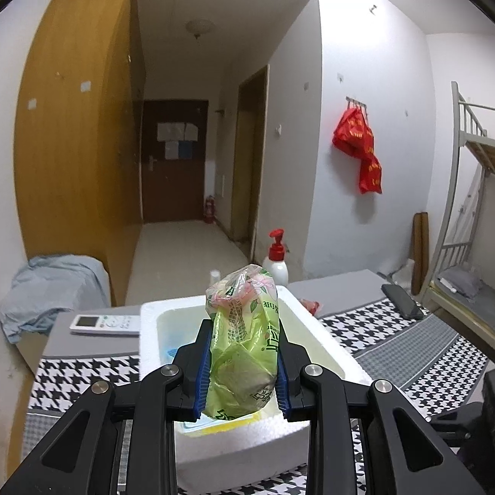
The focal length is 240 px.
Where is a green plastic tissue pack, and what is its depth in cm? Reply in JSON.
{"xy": [241, 306], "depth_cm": 10.9}
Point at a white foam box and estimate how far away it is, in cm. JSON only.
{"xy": [239, 452], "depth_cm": 10.9}
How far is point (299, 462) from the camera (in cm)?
18.7
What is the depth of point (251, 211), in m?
2.683
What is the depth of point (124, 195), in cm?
194.3
